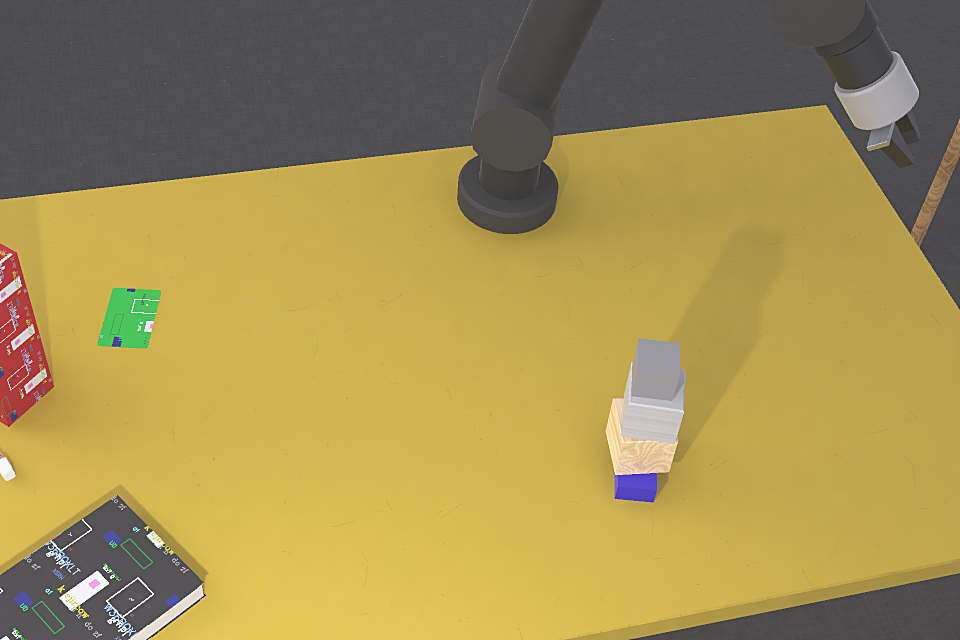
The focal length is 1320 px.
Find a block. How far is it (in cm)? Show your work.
Location: (655, 369)
Opposite edges: (652, 398), (659, 341)
Size in pixels = √((659 − 652)² + (398 − 341)²) = 57 px
Physical size ≈ 5.5 cm
Depth = focal length × physical size / size in pixels = 1320 × 5.5 / 57 = 127.4 cm
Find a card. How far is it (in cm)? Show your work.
Location: (129, 318)
Opposite edges: (106, 312), (152, 323)
Size in pixels = √((152 − 106)² + (323 − 312)²) = 47 px
Physical size ≈ 5.4 cm
Depth = focal length × physical size / size in pixels = 1320 × 5.4 / 47 = 151.7 cm
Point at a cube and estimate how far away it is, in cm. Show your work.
Location: (653, 414)
Opposite edges: (624, 399), (683, 407)
Size in pixels = √((683 − 624)² + (407 − 399)²) = 60 px
Physical size ≈ 5.6 cm
Depth = focal length × physical size / size in pixels = 1320 × 5.6 / 60 = 123.2 cm
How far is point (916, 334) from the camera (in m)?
1.51
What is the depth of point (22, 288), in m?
1.26
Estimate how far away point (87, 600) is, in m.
1.19
